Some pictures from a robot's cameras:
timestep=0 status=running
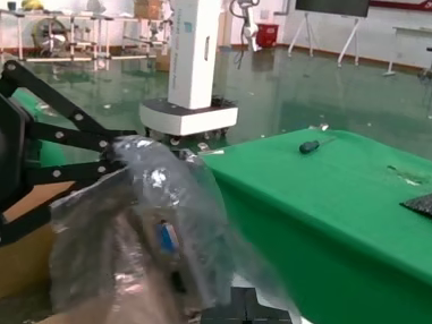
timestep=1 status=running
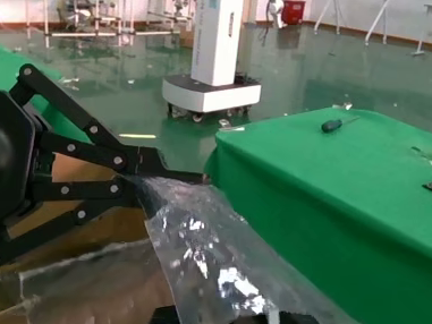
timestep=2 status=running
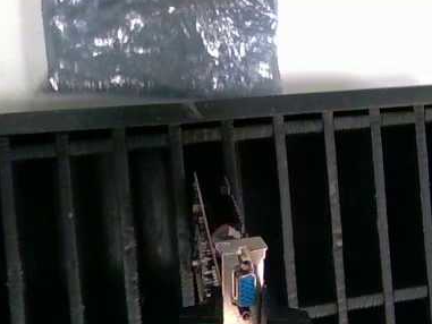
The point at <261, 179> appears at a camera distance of 0.4 metres.
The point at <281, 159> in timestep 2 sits 0.3 metres from the camera.
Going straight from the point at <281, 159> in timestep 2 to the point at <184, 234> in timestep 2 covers 0.1 metres.
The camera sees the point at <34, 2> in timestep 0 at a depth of 5.2 metres.
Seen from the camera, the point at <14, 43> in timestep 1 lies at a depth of 4.8 metres.
